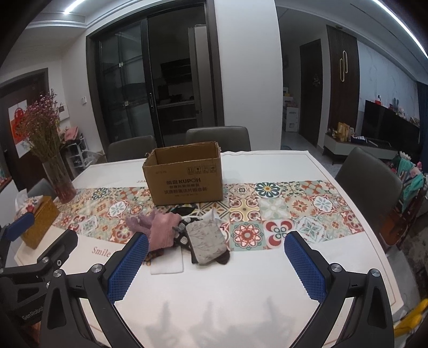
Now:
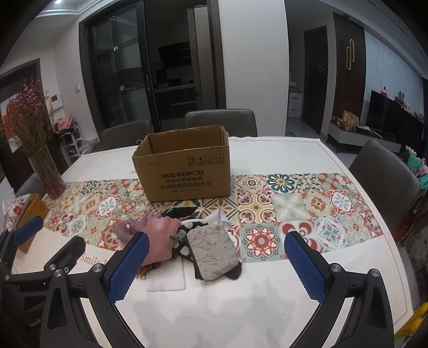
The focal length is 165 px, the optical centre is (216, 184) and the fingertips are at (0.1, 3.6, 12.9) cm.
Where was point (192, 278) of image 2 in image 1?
[189, 263]
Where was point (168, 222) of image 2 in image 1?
[171, 216]
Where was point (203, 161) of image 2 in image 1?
[199, 171]
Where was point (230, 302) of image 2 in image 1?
[219, 282]
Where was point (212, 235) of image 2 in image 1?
[205, 227]
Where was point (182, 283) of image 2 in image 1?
[181, 267]
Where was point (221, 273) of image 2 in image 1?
[212, 257]
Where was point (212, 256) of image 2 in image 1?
[205, 243]
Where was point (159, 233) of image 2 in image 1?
[163, 225]
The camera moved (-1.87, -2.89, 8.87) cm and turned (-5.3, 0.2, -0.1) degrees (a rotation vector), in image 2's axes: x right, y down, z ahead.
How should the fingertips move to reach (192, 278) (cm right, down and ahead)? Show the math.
Match in image 1: (189, 263)
Lens distortion: too large to triangulate
Estimated depth ≈ 27.9 cm
Right of the camera ≈ -4.6 cm
Down from the camera ≈ 18.2 cm
Offset = (right, down, depth) - fingertips = (-4.6, 18.2, 27.9) - (0.1, 3.6, 12.9) = (-4.7, 14.6, 15.0) cm
Between the fingers? no
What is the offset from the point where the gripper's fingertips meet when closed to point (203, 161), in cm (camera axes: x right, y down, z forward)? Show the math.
Match in image 1: (199, 171)
Lens distortion: small
Without the rotation = (199, 171) rotated by (5.3, -0.2, 0.1) degrees = (198, 155)
Shift in y = 155 - 161 = -6 px, too small to triangulate
Estimated depth ≈ 36.9 cm
Right of the camera = (x - centre x) × depth / focal length = (203 - 216) × 36.9 / 165 = -2.9 cm
Down from the camera = (y - centre y) × depth / focal length = (161 - 184) × 36.9 / 165 = -5.1 cm
Offset = (right, down, depth) - fingertips = (-2.9, -5.1, 36.9) - (0.1, 3.6, 12.9) = (-3.0, -8.7, 24.0) cm
Between the fingers? no
